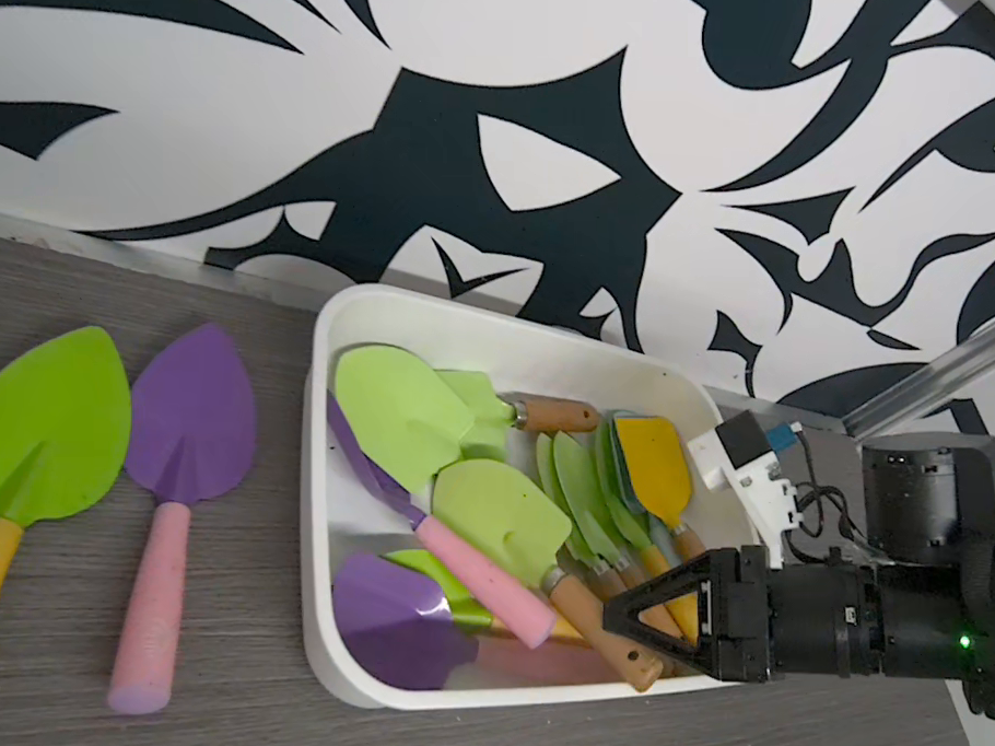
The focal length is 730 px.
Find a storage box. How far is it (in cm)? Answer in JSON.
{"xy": [543, 361], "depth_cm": 57.8}
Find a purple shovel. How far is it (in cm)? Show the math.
Position in the image: (194, 401)
Endpoints: (167, 701), (202, 326)
Size in pixels = √((202 - 167)² + (701 - 326)²) = 377 px
Physical size ≈ 21.1 cm
Depth = focal length · physical size / size in pixels = 730 · 21.1 / 377 = 40.9 cm
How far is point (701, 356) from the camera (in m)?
0.78
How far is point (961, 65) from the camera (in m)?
0.52
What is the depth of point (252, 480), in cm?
44.5
